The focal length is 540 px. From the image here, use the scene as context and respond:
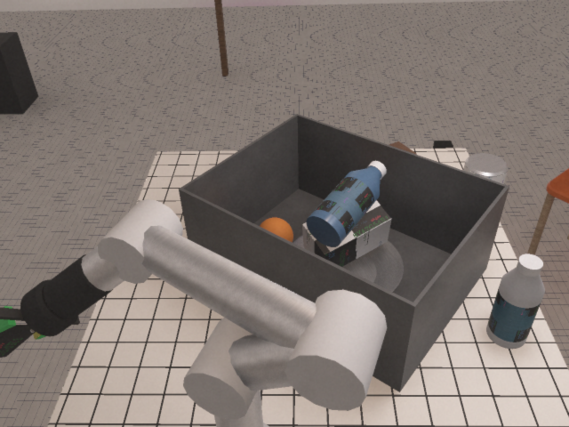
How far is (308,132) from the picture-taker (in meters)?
1.006

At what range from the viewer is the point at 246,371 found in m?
0.486

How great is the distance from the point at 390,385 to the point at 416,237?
1.039ft

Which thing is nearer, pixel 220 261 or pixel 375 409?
pixel 220 261

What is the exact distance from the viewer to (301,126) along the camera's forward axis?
1.009 m

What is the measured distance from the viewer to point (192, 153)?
123.1 centimetres

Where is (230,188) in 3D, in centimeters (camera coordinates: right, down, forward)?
(-9.2, -4.3, 92.1)

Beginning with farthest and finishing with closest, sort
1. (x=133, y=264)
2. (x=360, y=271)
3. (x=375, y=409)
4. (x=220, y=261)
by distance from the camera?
(x=360, y=271)
(x=375, y=409)
(x=133, y=264)
(x=220, y=261)

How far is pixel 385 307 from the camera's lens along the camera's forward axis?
0.658 m

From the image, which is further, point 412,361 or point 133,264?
point 412,361

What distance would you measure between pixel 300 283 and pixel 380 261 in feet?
0.722

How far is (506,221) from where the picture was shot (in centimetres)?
249.3

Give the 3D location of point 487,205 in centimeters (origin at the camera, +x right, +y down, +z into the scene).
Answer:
(31.7, -1.3, 84.1)

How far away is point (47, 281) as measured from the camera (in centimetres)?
66.0

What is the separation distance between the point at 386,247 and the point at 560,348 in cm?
135.1

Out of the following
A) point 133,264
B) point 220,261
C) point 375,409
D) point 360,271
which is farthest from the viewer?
point 360,271

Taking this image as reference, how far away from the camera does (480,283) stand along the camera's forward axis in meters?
0.885

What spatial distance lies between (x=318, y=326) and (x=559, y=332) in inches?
73.30

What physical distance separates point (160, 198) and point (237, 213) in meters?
0.215

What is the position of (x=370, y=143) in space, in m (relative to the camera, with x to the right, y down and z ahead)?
(0.148, -0.120, 0.927)

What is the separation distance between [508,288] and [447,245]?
0.209m

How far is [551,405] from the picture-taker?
708 mm

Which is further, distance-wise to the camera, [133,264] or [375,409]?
[375,409]
